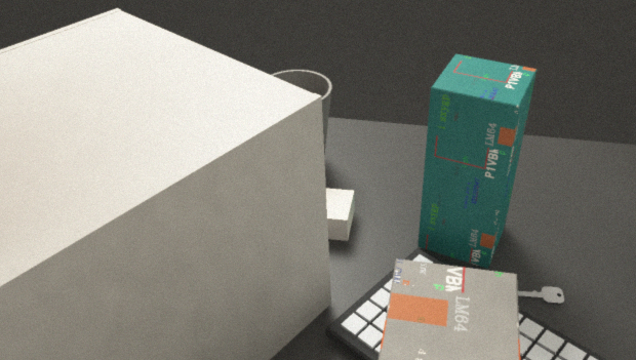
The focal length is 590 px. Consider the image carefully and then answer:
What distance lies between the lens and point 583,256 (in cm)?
57.6

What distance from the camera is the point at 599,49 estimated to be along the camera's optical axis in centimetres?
223.8

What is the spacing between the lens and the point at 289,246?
457 mm

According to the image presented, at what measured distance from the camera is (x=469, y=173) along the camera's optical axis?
0.515m

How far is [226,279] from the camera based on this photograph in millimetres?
413

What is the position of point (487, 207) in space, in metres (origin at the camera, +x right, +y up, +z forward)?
(0.152, -0.025, 0.527)

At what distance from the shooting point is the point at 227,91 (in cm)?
42.2

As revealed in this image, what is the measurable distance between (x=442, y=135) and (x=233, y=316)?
0.228m

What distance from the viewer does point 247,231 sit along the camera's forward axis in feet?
1.344

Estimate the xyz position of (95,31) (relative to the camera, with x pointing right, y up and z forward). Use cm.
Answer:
(-18.8, 12.6, 51.2)

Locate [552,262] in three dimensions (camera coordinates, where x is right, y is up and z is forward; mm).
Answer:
(230, -80, 573)

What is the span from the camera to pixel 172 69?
1.483 feet

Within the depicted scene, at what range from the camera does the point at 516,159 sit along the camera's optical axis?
21.40 inches

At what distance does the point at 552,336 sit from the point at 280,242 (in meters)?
0.241
